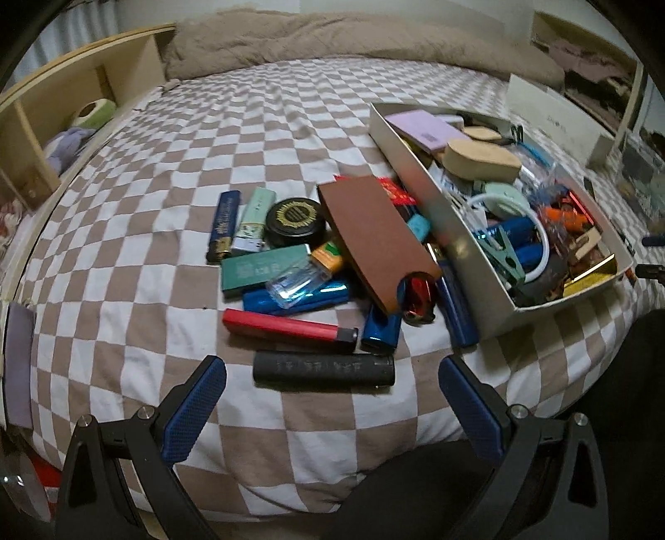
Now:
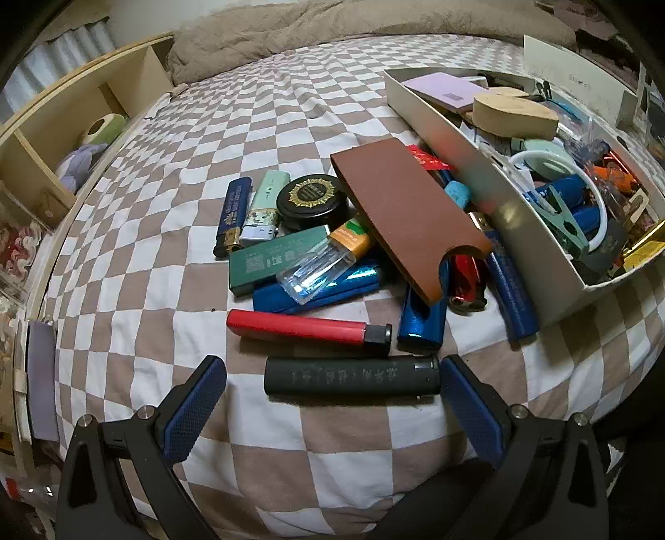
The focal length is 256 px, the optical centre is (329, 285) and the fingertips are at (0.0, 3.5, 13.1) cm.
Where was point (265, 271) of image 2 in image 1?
[255, 278]
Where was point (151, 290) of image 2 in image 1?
[142, 285]
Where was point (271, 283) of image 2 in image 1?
[259, 288]
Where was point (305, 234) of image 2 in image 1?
[289, 250]
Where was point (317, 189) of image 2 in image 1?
[301, 211]
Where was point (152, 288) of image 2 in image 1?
[143, 283]
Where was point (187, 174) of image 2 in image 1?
[178, 177]
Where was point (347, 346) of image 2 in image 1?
[322, 343]
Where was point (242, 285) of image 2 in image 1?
[233, 288]
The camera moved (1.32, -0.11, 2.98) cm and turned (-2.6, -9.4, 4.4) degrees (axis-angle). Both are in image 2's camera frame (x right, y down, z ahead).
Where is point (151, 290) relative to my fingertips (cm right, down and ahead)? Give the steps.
Match in image 1: (142, 285)
Lens distortion: too large to triangulate
Estimated depth ≈ 16.0 cm
Right of the camera ≈ -13.6 cm
Down from the camera ≈ 0.4 cm
Offset = (right, down, depth) - fingertips = (-13.6, 0.4, 16.0) - (0.0, 3.5, 13.1) = (-13.6, -3.1, 2.9) cm
Between the fingers? no
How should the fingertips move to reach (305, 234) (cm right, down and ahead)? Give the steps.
Match in image 1: (289, 250)
Lens distortion: small
Corrected for the turn = (289, 250) rotated by (2.6, 9.4, -4.4) degrees = (328, 240)
Shift in x = 328 - 305 = 23 px
Pixels from centre = 328 - 329 = -1 px
Depth = (focal length × move right - pixels from centre × move ahead) / shift = (256 × 1.32 - (-1) × 2.98) / 23 = (337.92 - (-2.98)) / 23 = 340.9 / 23 = 14.8 cm
Right of the camera = (x - centre x) × depth / focal length = (305 - 329) × 14.8 / 256 = -1.4 cm
Down from the camera = (y - centre y) × depth / focal length = (234 - 285) × 14.8 / 256 = -2.9 cm
Offset = (right, down, depth) - fingertips = (-1.4, -2.9, 14.8) - (0.0, 3.5, 13.1) = (-1.4, -6.4, 1.7) cm
Between the fingers? no
